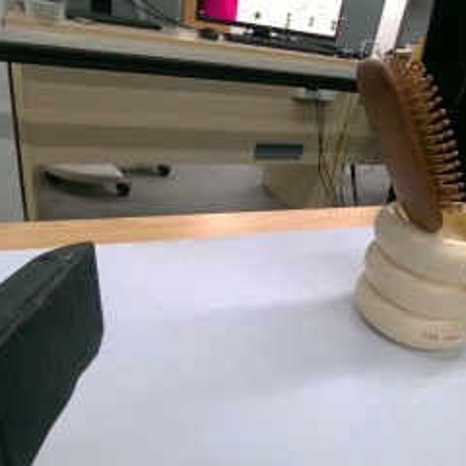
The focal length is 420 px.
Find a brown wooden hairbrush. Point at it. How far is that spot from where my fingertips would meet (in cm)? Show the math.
Where the fingertips would meet: at (288, 256), depth ≈ 11.2 cm
Brown wooden hairbrush: at (410, 127), depth ≈ 26.3 cm
Ahead = object depth − fingertip depth = 26.3 − 11.2 = 15.1 cm
Right of the fingertips ≈ 9.1 cm
Down from the fingertips ≈ -7.2 cm
Total distance = √(ahead² + right² + down²) = √(15.1² + 9.1² + (-7.2)²) = 19.0 cm
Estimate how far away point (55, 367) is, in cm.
7.4
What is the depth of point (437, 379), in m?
0.312
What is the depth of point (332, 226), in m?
0.569
